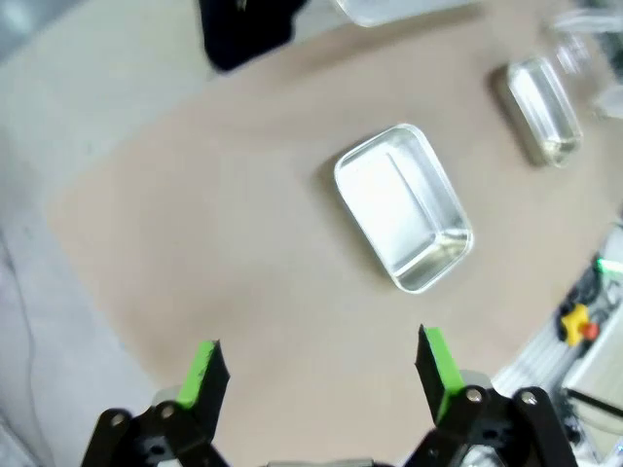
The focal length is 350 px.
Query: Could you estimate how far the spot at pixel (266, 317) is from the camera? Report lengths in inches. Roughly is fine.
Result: 16 in
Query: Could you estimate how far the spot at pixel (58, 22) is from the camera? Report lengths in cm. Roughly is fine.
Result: 82 cm
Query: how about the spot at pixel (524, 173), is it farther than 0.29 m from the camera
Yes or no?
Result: yes
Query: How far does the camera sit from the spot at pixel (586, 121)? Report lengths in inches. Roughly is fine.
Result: 22 in
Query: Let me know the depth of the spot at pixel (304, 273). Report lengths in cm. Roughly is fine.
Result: 43 cm
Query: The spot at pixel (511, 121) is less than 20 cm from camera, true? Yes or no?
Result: no
